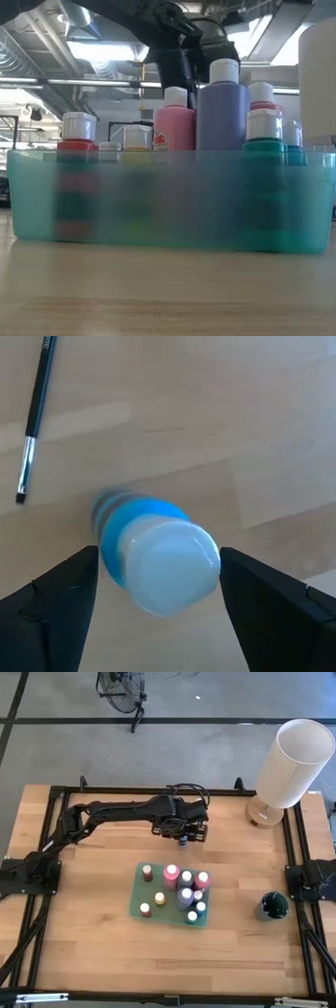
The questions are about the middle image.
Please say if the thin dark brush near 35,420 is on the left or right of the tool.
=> To line up with the thin dark brush near 35,420, the gripper must shift left.
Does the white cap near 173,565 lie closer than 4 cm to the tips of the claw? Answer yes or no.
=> yes
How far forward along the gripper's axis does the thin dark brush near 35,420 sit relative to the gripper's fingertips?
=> In the pointing direction, the distance still to close between the jaws and the thin dark brush near 35,420 is 6.9 cm.
